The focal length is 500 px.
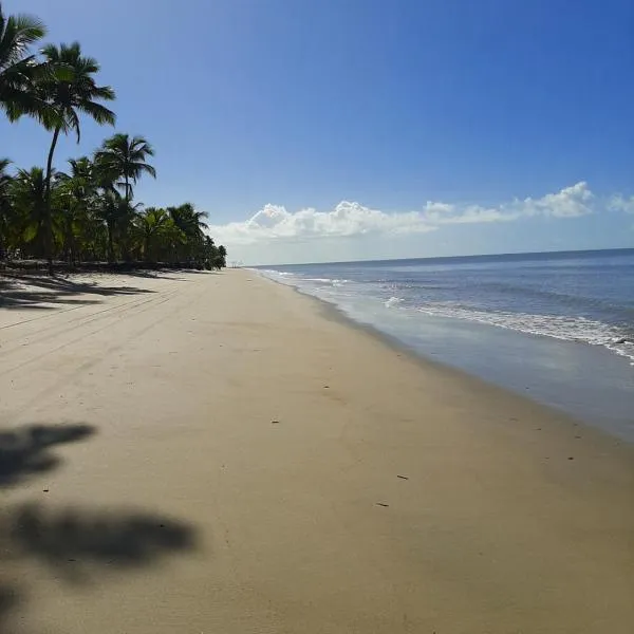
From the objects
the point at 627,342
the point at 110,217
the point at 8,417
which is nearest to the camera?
the point at 8,417

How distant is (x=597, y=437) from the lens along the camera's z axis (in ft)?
17.0

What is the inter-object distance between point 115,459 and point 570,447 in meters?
4.12

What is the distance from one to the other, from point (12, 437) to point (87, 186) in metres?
43.8

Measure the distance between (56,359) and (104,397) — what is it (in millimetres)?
2215

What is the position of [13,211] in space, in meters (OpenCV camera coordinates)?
(-22.75, -7.87, 37.75)

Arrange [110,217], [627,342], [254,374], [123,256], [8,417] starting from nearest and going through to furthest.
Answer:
1. [8,417]
2. [254,374]
3. [627,342]
4. [110,217]
5. [123,256]

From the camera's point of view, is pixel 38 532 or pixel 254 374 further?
pixel 254 374

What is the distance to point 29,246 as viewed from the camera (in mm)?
54094

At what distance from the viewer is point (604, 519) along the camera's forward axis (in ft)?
11.1

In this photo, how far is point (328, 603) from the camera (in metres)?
2.40

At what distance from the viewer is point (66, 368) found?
6715mm

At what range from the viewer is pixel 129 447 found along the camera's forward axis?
13.8 feet

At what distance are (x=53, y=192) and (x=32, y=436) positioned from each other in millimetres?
39243

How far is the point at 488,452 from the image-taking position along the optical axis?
4605 millimetres

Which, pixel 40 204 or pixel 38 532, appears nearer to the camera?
pixel 38 532

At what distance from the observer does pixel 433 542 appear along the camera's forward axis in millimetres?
2982

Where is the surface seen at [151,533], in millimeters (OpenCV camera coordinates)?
(-961, 1256, 2930)

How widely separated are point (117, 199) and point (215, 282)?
12.5 meters

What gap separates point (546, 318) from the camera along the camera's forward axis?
57.1ft

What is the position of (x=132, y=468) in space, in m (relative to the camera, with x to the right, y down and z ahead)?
(-1.39, 1.15, 3.81)

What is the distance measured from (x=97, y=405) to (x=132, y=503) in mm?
2299

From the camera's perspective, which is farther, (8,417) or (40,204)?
(40,204)
